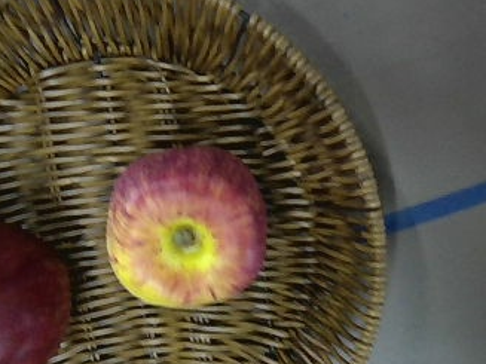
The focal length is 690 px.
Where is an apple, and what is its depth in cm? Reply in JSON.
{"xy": [186, 234], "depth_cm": 27.4}
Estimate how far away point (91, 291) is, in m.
0.34
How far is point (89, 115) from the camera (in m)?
0.33
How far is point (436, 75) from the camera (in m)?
0.33
